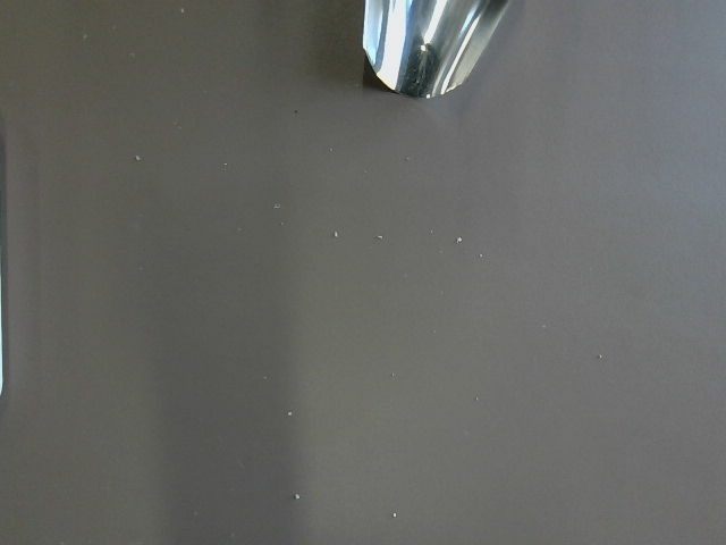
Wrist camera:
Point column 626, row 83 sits 34 centimeters from the camera.
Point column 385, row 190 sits 34 centimeters from the camera.
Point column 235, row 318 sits 35 centimeters from the camera.
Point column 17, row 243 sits 34 centimeters from the camera.
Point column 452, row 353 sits 35 centimeters from the camera.
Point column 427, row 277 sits 35 centimeters from the camera.
